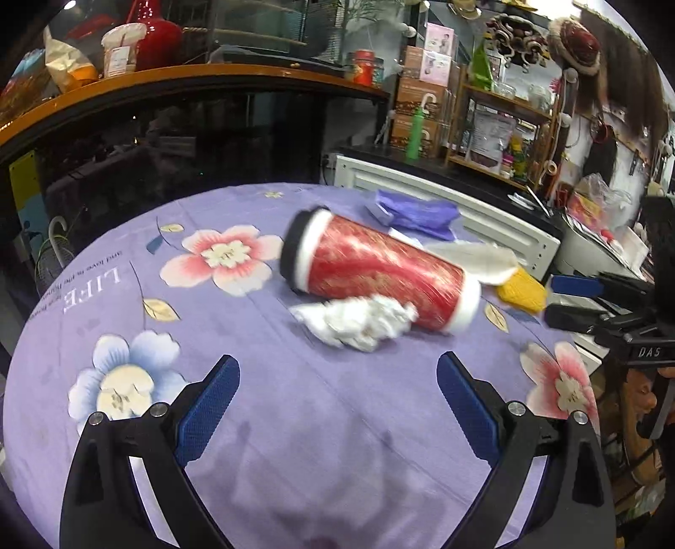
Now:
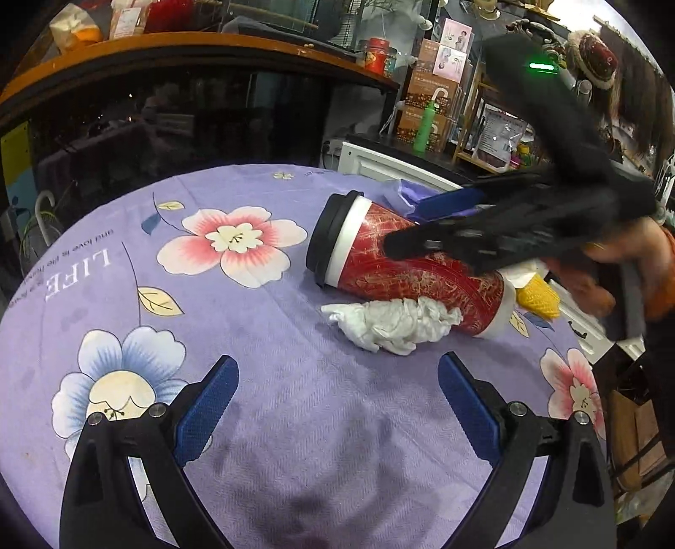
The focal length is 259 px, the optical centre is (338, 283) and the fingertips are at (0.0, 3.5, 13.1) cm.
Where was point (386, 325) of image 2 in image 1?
[343, 322]
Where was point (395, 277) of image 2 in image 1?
[353, 279]
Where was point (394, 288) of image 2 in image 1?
[353, 289]
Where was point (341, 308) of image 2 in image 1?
[304, 308]
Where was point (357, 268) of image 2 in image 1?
[319, 274]
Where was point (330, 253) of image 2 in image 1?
[294, 262]
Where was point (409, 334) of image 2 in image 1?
[365, 329]
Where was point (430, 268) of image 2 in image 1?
[384, 270]
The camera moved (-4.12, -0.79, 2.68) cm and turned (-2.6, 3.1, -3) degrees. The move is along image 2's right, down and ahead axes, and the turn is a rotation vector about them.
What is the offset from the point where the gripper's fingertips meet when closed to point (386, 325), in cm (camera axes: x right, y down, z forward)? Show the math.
Match in image 1: (343, 322)
Lens distortion: small
With the camera's turn undone = (343, 322) rotated by (2.6, -3.1, 3) degrees = (327, 310)
Disparity in x = 327 - 386 = -59 px
Pixels from centre = 327 - 338 = -11 px
Depth = (focal length · move right - pixels from centre · move ahead) / disparity = (259 · (-4.12) - (-11) · 2.68) / (-59) = (-1067.08 - (-29.48)) / (-59) = -1037.6 / (-59) = 17.6 cm
Right of the camera = (x - centre x) · depth / focal length = (386 - 338) · 17.6 / 259 = 3.3 cm
Down from the camera = (y - centre y) · depth / focal length = (325 - 283) · 17.6 / 259 = 2.9 cm
From the fingertips = (right, down, depth) - fingertips = (3.3, 2.9, 17.6) - (0.0, 3.5, 13.1) = (3.3, -0.6, 4.5) cm
Between the fingers? no
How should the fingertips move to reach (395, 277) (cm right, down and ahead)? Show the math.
Match in image 1: (353, 279)
Lens distortion: small
With the camera's turn undone = (353, 279) rotated by (2.6, -3.1, 3) degrees = (339, 268)
Disparity in x = 339 - 395 = -56 px
Pixels from centre = 339 - 338 = 1 px
Depth = (focal length · move right - pixels from centre · move ahead) / disparity = (259 · (-4.12) - 1 · 2.68) / (-56) = (-1067.08 - 2.68) / (-56) = -1069.76 / (-56) = 19.1 cm
Right of the camera = (x - centre x) · depth / focal length = (395 - 338) · 19.1 / 259 = 4.2 cm
Down from the camera = (y - centre y) · depth / focal length = (277 - 283) · 19.1 / 259 = -0.4 cm
From the fingertips = (right, down, depth) - fingertips = (4.2, -0.4, 19.1) - (0.0, 3.5, 13.1) = (4.2, -3.9, 6.0) cm
Between the fingers? no
